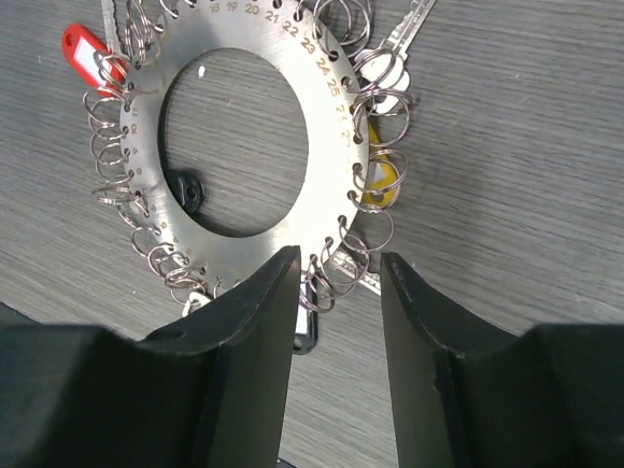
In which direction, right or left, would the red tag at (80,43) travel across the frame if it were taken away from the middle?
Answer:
left
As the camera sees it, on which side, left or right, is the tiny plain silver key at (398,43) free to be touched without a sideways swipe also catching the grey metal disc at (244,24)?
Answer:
right
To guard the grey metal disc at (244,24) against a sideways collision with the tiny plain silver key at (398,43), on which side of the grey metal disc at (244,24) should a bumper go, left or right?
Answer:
right
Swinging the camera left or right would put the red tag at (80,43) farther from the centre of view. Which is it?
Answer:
right
